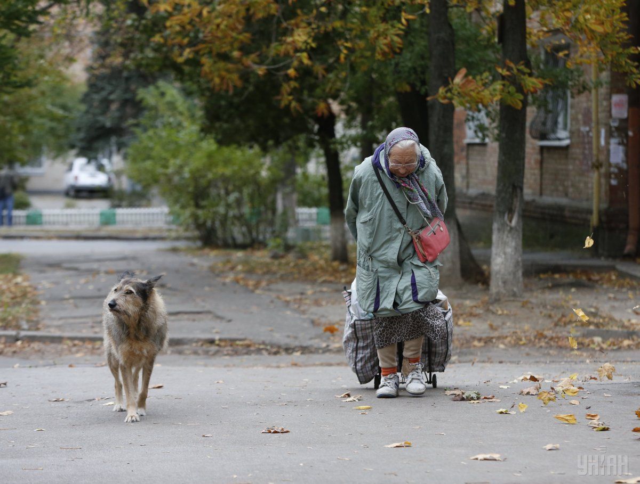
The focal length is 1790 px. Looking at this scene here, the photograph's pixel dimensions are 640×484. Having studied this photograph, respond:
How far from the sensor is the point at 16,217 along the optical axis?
6612 centimetres

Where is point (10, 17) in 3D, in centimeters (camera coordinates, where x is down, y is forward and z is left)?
(-368, 2925, 507)

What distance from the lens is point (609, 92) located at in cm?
3206

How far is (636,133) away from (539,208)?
6.05 meters

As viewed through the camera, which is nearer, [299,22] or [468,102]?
[468,102]

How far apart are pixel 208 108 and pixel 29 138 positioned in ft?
131

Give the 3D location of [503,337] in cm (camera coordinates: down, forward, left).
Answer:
(110, 2053, -211)

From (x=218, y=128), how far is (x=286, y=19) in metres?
6.20

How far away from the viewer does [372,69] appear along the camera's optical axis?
28234mm

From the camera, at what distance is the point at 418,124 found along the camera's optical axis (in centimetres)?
2934

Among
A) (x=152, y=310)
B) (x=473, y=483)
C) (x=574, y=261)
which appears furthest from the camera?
(x=574, y=261)

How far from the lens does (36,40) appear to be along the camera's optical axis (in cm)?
4291

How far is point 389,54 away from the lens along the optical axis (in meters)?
24.2

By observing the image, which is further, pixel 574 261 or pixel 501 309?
pixel 574 261

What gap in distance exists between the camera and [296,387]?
1519 centimetres

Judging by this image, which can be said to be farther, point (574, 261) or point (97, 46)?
point (97, 46)

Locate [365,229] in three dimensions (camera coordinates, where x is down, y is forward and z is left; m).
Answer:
(-0.09, 12.77, -0.32)

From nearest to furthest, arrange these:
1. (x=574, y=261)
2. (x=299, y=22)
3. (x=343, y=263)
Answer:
(x=299, y=22)
(x=574, y=261)
(x=343, y=263)

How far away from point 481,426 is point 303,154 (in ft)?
109

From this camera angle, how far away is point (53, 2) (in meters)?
34.2

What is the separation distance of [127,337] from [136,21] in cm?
2113

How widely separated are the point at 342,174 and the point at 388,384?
4028 centimetres

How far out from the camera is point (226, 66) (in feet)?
90.7
